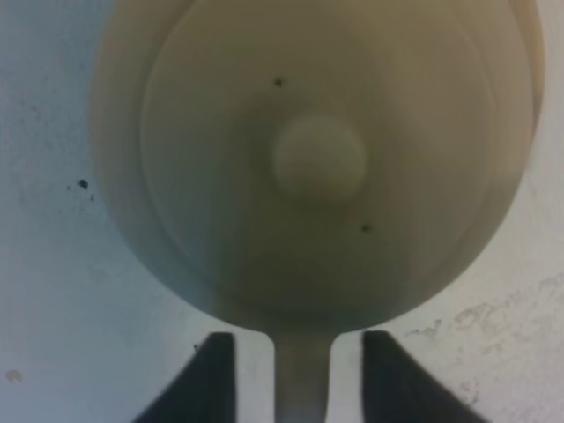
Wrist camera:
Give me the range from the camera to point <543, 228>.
17.2 centimeters
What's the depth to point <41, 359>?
20.7 centimeters
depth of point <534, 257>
17.5 centimeters
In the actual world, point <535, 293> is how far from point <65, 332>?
16.7 centimeters
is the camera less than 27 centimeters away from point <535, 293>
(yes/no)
Yes
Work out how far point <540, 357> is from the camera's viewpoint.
18.8 centimeters
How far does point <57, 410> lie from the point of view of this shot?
21.4 centimeters
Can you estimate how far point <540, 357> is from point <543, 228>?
4.9 centimeters
